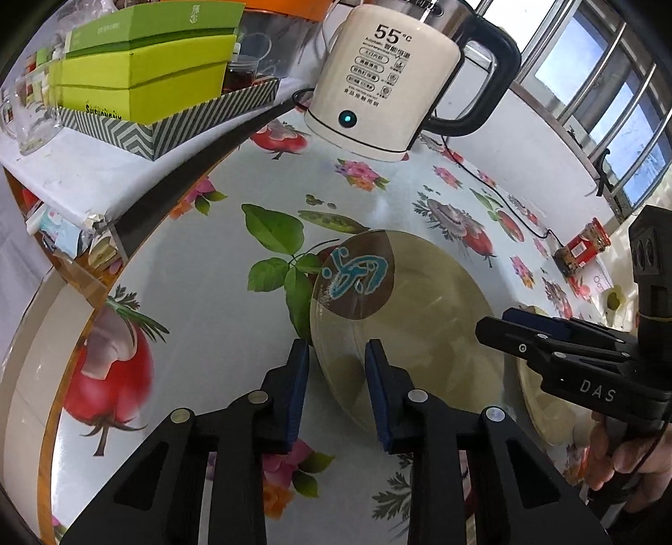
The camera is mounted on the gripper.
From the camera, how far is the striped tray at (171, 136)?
Approximately 17.5 centimetres.
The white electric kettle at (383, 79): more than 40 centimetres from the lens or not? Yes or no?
no
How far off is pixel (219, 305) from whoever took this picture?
The camera is 12.8 centimetres from pixel (219, 305).
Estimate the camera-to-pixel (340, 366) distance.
11.7 centimetres from the camera.
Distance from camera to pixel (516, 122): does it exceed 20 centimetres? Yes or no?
yes
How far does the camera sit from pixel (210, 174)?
It's 17.7 centimetres away.
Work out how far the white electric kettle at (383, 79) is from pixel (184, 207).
Roughly 22.0 centimetres.
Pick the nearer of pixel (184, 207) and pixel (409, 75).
It looks like pixel (184, 207) is nearer.
